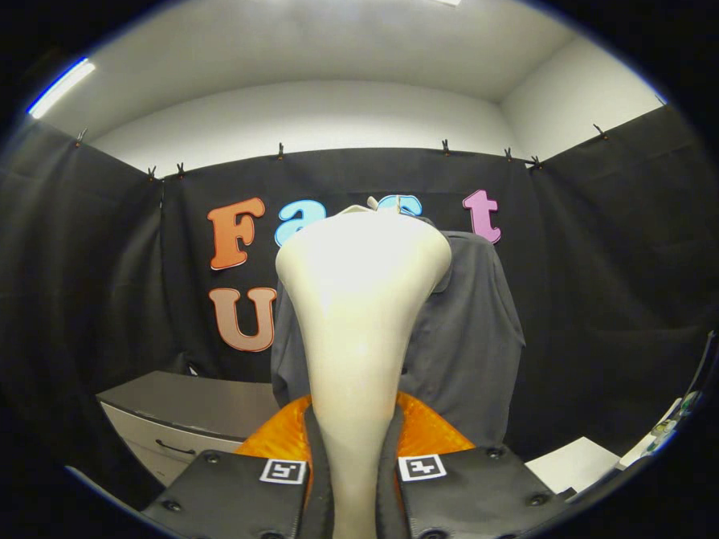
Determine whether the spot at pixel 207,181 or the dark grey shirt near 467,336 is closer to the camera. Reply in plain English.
That would be the dark grey shirt near 467,336.

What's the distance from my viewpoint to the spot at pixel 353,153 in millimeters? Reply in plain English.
1133 mm from the camera.

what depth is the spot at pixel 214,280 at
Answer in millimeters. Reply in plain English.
The camera is 1037 mm from the spot at pixel 214,280.

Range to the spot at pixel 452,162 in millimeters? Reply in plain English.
Roughly 1147 mm from the viewpoint.

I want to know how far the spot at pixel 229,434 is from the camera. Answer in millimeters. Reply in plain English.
Somewhere near 369 mm.

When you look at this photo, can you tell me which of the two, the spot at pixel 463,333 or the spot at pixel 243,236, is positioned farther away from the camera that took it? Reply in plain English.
The farther one is the spot at pixel 243,236.

